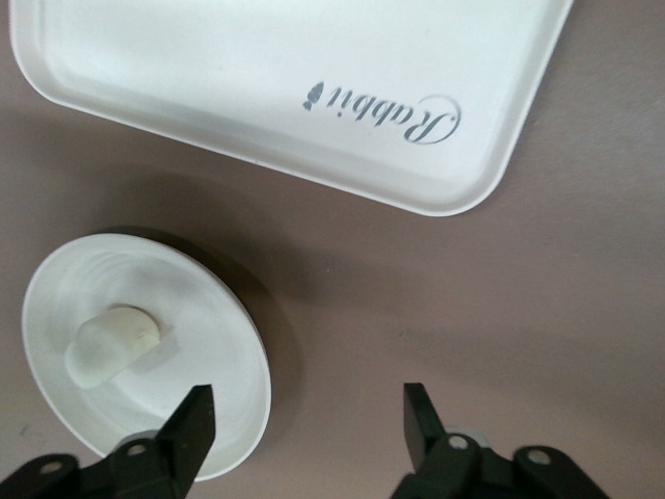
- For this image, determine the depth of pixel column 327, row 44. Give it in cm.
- 22.0 cm, roughly.
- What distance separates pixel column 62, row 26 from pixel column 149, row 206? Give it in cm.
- Best guess: 12.1 cm.
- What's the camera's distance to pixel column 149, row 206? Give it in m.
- 0.278 m, roughly.
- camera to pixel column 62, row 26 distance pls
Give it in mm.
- About 251 mm.
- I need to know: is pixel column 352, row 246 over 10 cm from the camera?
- yes
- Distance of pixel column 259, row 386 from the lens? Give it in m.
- 0.280 m or so.
